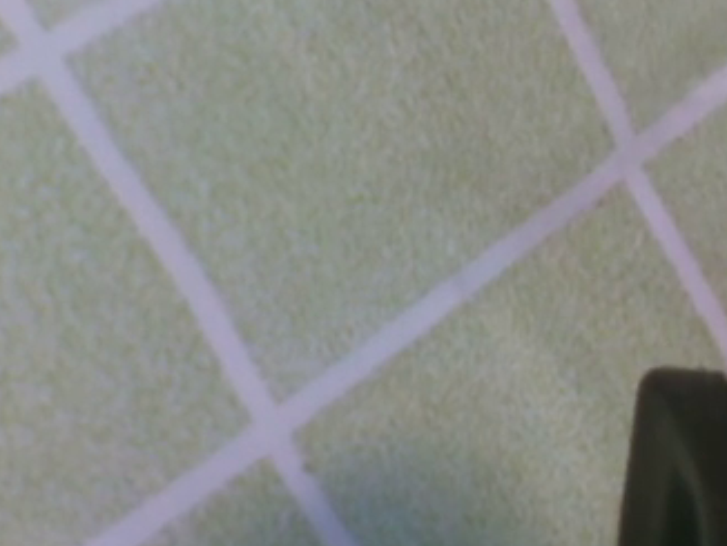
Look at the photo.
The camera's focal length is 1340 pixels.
Estimate the distance between the camera and the spot at pixel <342, 330>. Give it in mm. A rough figure will do.
Answer:
roughly 127 mm
Note to self: check how much farther the spot at pixel <545, 170> is from the camera than the spot at pixel <83, 326>. Give it in mm. A rough figure will do.
Answer:
roughly 22 mm
Depth of the spot at pixel <687, 455> from the viewer? Give it in mm. A rough figure will do.
Answer:
roughly 97 mm
what depth is the spot at pixel <654, 466> at
Give it in mm. A rough figure will do.
Answer:
roughly 104 mm
